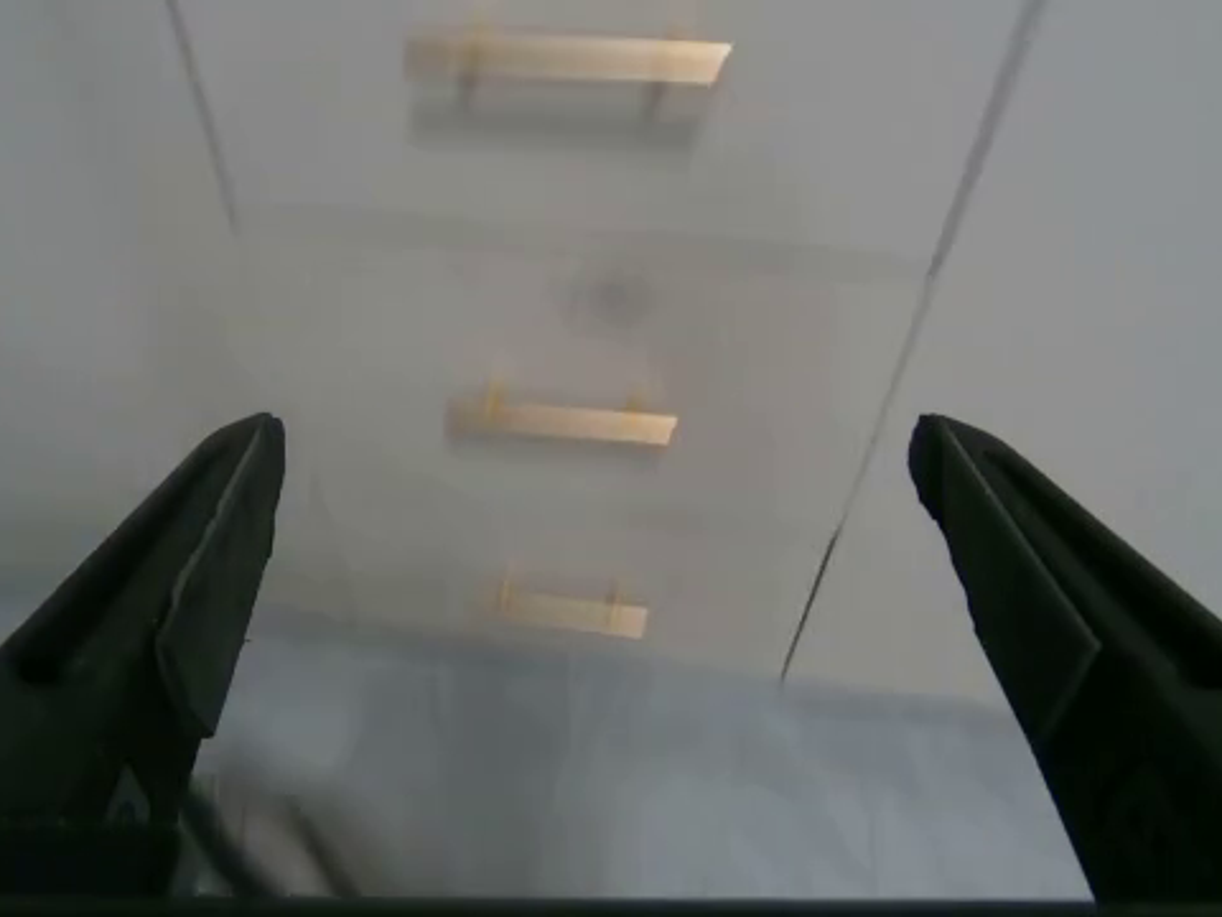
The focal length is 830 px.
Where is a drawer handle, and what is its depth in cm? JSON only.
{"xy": [591, 615], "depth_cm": 71.1}
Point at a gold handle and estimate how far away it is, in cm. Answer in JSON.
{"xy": [474, 52], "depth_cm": 40.3}
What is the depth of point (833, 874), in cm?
75.5
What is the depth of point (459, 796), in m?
0.802
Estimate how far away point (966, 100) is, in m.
0.387
